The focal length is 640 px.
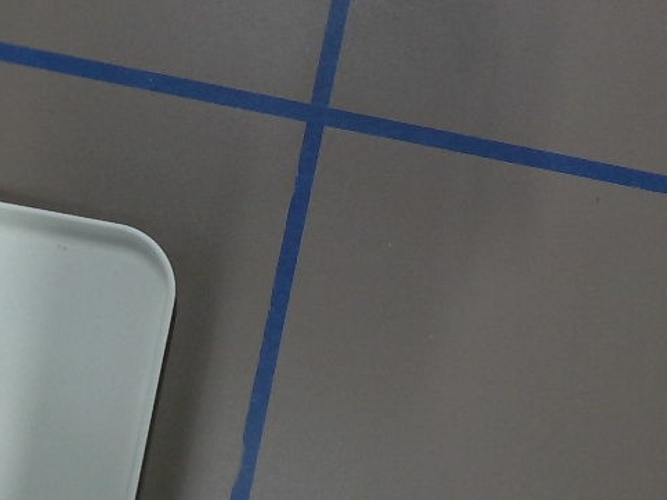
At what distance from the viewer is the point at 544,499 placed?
355 millimetres

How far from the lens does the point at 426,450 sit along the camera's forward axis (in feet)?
1.16

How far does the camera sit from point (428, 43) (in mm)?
359

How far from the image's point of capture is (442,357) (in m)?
0.35

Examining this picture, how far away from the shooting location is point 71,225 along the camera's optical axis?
1.110 ft

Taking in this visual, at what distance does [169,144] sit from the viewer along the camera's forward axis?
0.35 metres

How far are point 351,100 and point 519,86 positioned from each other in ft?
0.31

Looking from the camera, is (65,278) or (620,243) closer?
(65,278)

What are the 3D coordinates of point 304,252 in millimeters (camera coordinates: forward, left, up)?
(351, 16, -1)

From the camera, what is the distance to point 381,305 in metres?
0.35

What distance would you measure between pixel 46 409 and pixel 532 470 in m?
0.27

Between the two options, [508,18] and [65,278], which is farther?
[508,18]

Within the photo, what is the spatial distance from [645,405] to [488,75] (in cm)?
20.7

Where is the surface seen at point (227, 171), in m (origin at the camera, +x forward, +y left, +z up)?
(0.350, 0.058, 0.043)

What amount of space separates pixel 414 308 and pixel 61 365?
19.4 cm

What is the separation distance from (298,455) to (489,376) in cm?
11.4

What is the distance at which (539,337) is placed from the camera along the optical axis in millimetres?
358

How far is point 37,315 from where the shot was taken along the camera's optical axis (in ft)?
1.11

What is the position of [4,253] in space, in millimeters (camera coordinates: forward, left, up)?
(339, 176, -2)

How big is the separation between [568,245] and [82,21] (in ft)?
0.97
